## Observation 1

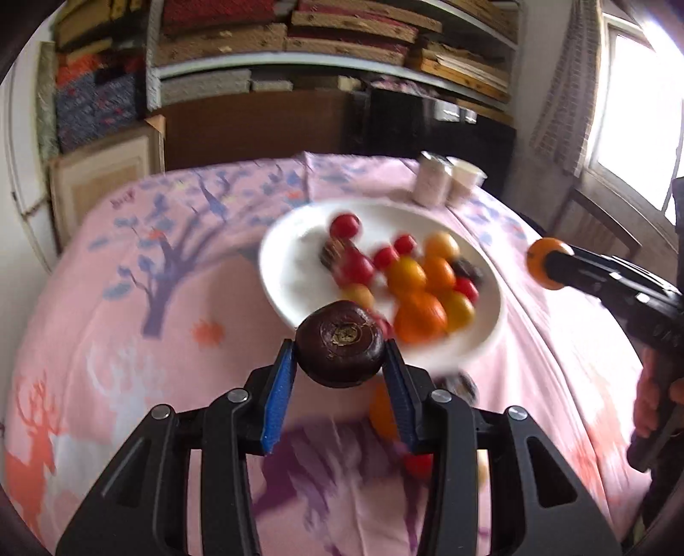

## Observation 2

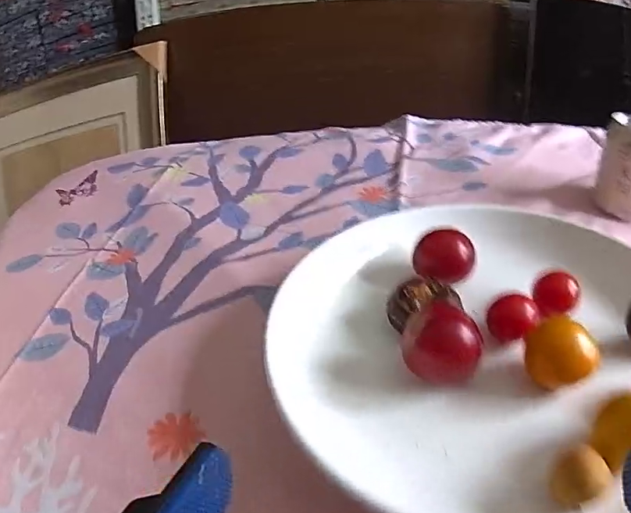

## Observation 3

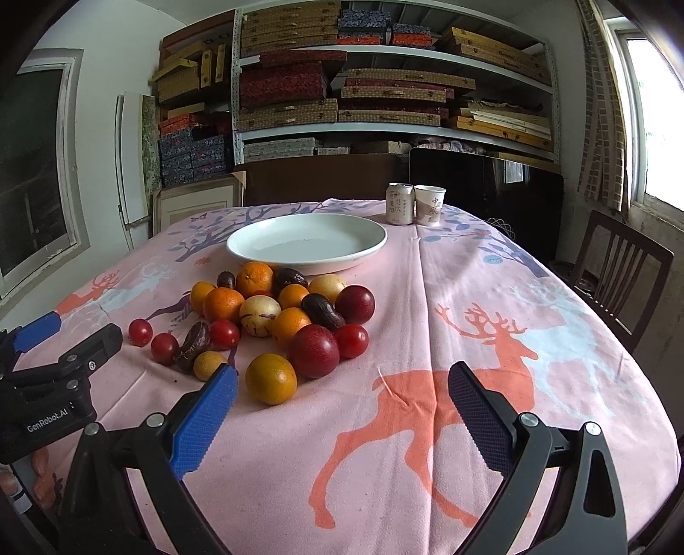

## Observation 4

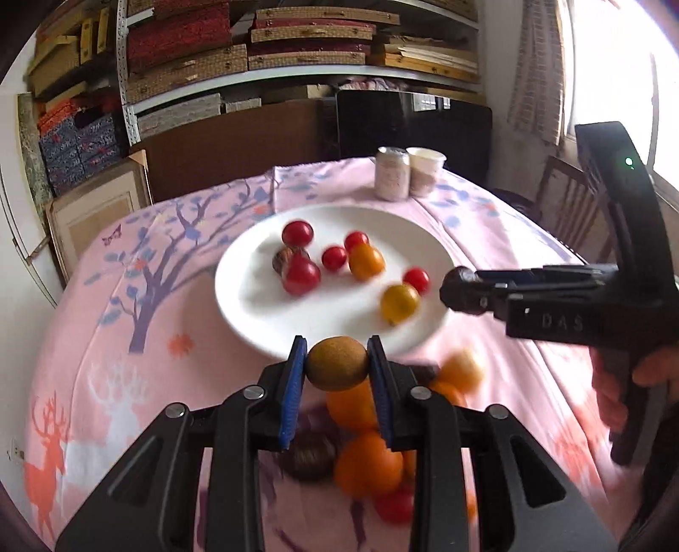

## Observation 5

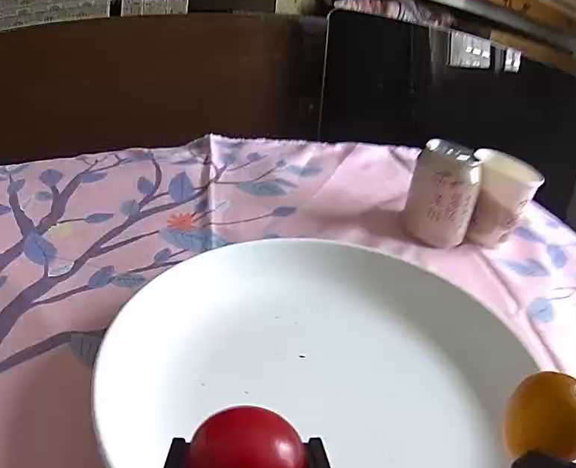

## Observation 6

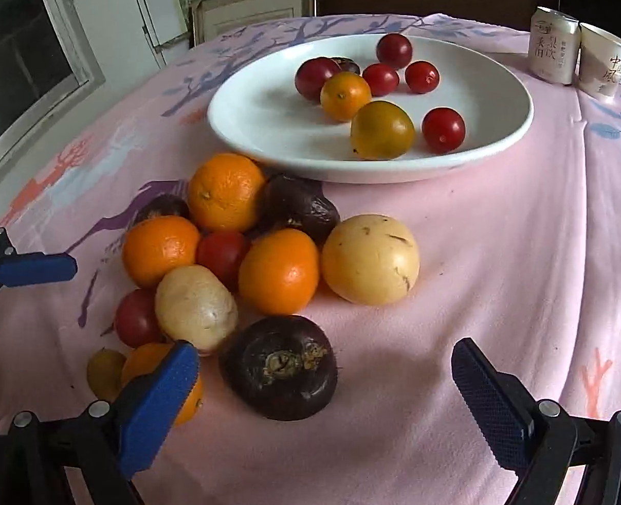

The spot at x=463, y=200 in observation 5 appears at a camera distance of 40.4 cm.
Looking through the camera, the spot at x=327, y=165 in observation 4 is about 59.3 cm away.
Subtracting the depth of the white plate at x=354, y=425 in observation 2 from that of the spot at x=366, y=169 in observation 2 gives 26.4 cm.
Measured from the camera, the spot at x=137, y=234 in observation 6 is 14.4 cm away.
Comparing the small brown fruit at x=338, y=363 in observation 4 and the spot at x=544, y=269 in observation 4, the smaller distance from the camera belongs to the small brown fruit at x=338, y=363 in observation 4.
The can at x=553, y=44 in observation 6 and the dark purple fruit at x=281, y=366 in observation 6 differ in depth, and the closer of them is the dark purple fruit.
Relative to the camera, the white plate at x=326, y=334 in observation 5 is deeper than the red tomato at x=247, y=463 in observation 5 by 19.3 cm.
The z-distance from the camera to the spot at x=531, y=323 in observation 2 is 23.8 cm.
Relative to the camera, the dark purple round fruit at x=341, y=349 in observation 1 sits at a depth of 10.8 cm.
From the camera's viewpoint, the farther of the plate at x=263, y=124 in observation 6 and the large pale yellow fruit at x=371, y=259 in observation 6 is the plate.
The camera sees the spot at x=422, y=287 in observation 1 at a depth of 24.4 cm.
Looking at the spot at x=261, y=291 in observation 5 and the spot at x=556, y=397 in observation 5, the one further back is the spot at x=261, y=291 in observation 5.
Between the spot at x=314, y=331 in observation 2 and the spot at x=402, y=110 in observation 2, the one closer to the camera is the spot at x=314, y=331 in observation 2.
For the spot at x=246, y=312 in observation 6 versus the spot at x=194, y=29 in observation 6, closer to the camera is the spot at x=246, y=312 in observation 6.
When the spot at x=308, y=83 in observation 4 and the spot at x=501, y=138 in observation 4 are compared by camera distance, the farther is the spot at x=501, y=138 in observation 4.
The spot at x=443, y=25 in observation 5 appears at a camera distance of 127.9 cm.
